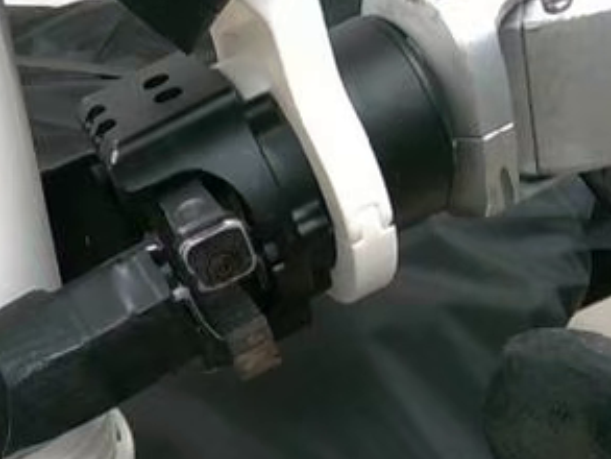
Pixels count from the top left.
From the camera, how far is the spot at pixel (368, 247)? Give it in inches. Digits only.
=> 6.8
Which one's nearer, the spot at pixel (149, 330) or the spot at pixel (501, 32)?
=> spot at pixel (149, 330)
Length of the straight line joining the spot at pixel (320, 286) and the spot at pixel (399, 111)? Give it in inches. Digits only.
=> 1.6
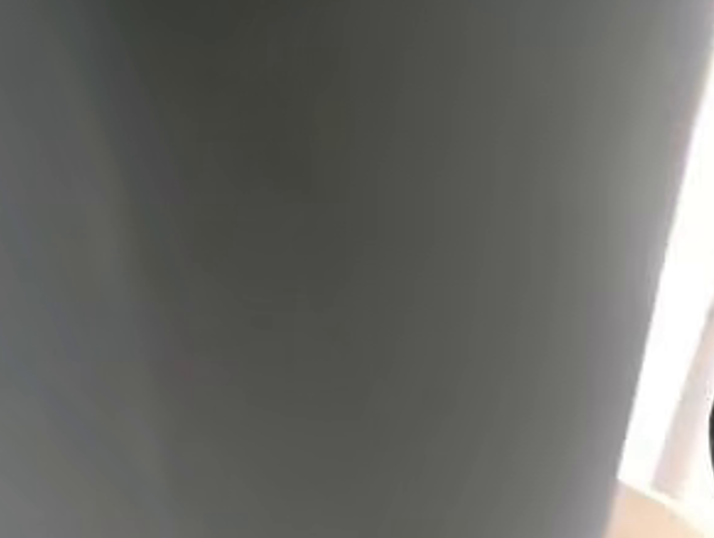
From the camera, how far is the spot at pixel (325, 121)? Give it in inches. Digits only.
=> 1.9
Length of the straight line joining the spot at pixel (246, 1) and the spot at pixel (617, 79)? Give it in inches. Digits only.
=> 0.9
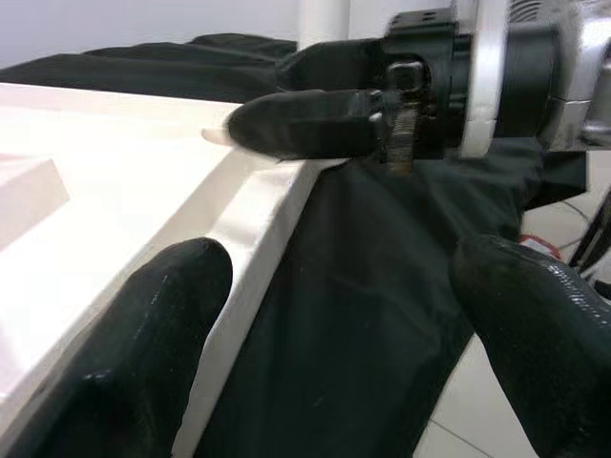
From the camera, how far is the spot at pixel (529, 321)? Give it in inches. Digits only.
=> 2.8
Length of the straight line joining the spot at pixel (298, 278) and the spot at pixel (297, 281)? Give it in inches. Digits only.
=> 0.1
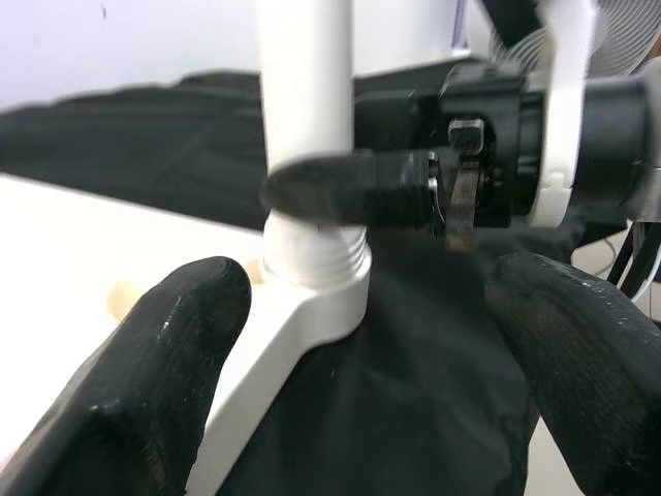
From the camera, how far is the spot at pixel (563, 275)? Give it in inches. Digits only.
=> 3.0
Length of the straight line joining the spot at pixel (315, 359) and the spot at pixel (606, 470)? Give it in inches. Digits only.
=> 6.3
